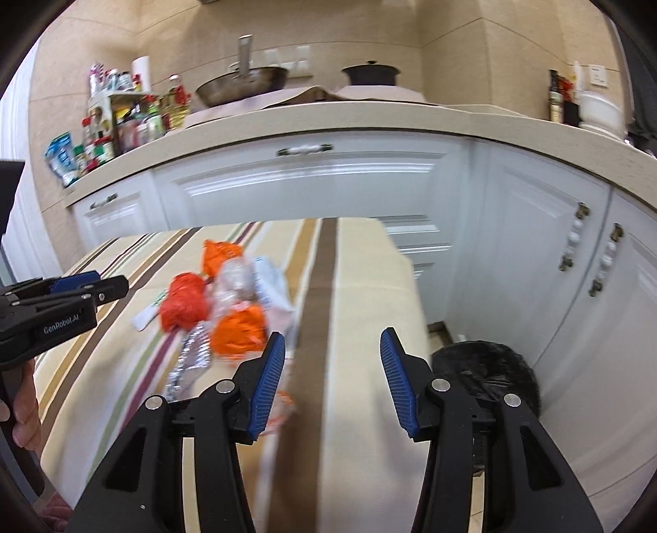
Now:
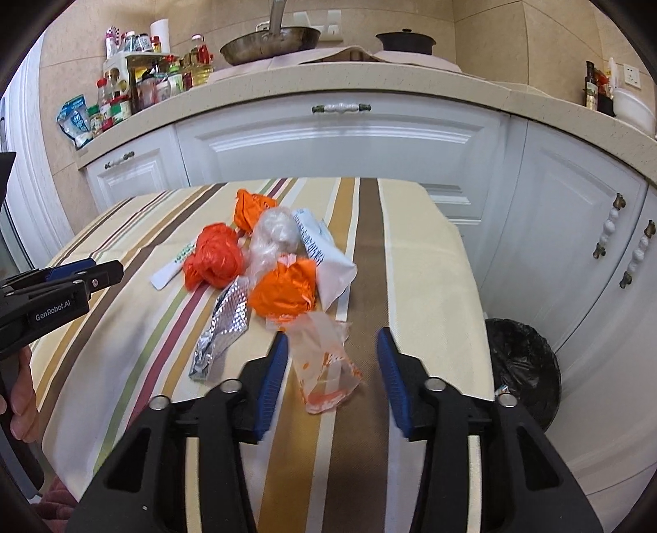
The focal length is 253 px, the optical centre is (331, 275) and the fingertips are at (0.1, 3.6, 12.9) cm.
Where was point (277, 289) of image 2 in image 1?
[229, 333]
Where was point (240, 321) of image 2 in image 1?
[203, 358]
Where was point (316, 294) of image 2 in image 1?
[266, 335]
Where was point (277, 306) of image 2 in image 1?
[229, 347]
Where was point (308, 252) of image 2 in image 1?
[259, 298]
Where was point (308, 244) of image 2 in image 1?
[259, 291]
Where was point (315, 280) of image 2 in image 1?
[263, 324]
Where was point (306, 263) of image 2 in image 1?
[254, 309]
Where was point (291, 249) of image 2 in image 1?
[246, 296]
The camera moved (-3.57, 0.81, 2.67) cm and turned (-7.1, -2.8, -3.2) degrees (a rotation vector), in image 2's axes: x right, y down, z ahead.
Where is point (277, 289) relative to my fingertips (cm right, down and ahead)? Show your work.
Match in image 1: (229, 333)
Lens distortion: too large to triangulate
Depth ≈ 15.4 cm
Right of the camera = (x - centre x) * depth / focal length = (277 - 331) * 15.4 / 253 = -3.3 cm
Down from the camera = (y - centre y) * depth / focal length = (289 - 275) * 15.4 / 253 = 0.9 cm
Offset = (right, down, depth) - fingertips = (-3.3, 0.9, 15.4) - (0.1, 3.6, 12.9) = (-3.4, -2.7, 2.5) cm
Is that point where the fingertips would close? no
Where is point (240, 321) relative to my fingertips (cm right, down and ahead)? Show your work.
Match in image 1: (203, 358)
Lens distortion: too large to triangulate
Depth ≈ 16.9 cm
Right of the camera ≈ -6.5 cm
Down from the camera ≈ 3.3 cm
Offset = (right, down, depth) - fingertips = (-6.5, 3.3, 16.9) - (0.1, 3.6, 12.9) = (-6.6, -0.3, 4.0) cm
Is that point where the fingertips would close? no
